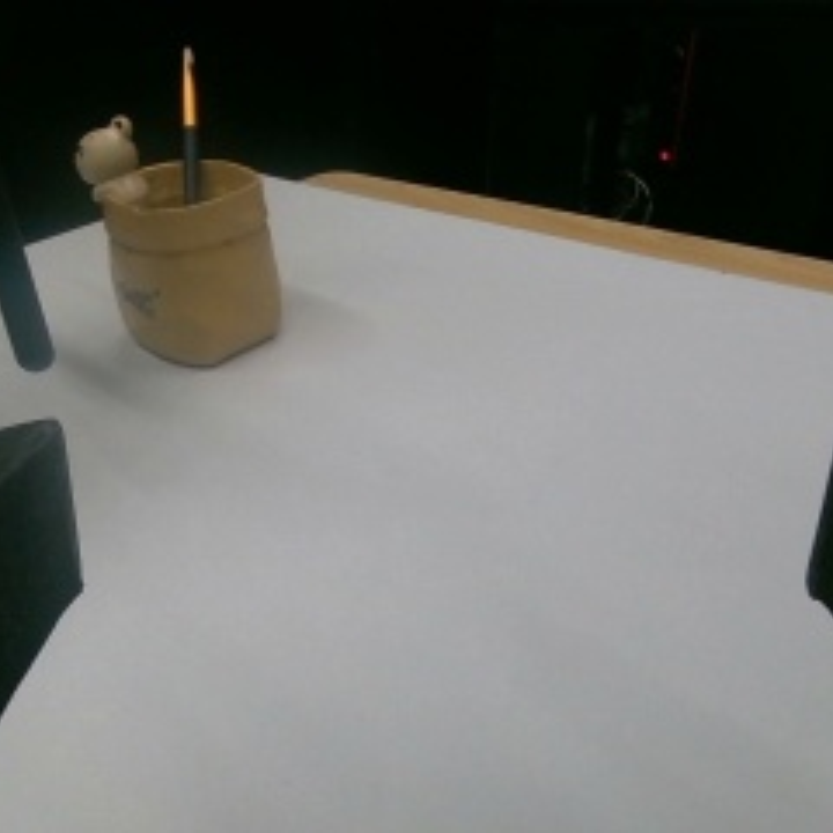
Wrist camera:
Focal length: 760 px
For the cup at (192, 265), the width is 7.6 centimetres.
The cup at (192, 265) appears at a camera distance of 32.6 centimetres.
